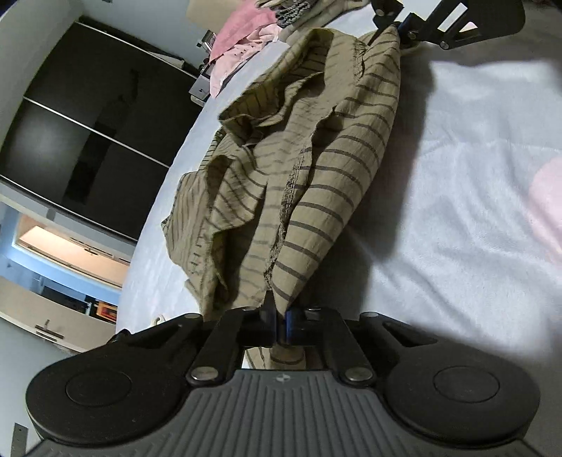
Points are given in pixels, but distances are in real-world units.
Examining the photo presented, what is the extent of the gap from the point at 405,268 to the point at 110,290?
359.3 cm

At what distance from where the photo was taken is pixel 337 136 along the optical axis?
0.450 feet

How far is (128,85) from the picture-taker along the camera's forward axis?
1.713 metres

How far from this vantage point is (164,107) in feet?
6.270

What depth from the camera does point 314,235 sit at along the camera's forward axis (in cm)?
11.8

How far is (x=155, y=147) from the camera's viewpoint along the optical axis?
1.959 m

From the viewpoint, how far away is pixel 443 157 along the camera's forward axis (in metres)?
0.126

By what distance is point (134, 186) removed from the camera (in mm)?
1949

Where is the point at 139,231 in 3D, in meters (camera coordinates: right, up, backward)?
(-1.276, 0.007, -2.078)

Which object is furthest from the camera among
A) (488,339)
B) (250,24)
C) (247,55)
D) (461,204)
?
(247,55)

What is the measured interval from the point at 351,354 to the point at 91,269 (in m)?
3.796

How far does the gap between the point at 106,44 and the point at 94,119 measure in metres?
0.755

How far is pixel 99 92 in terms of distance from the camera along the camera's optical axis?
160.2 cm

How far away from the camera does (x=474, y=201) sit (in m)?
0.103

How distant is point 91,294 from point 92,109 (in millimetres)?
2331

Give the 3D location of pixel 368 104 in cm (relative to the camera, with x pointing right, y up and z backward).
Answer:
(5.0, 7.5, -13.6)

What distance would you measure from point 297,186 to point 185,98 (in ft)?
7.651

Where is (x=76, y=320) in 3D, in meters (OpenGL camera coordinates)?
(-1.835, -0.781, -1.680)

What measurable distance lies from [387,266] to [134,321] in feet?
2.984

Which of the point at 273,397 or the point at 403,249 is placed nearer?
the point at 273,397

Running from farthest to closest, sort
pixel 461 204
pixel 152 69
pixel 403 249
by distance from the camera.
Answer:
pixel 152 69, pixel 403 249, pixel 461 204

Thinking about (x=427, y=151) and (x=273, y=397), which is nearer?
(x=273, y=397)
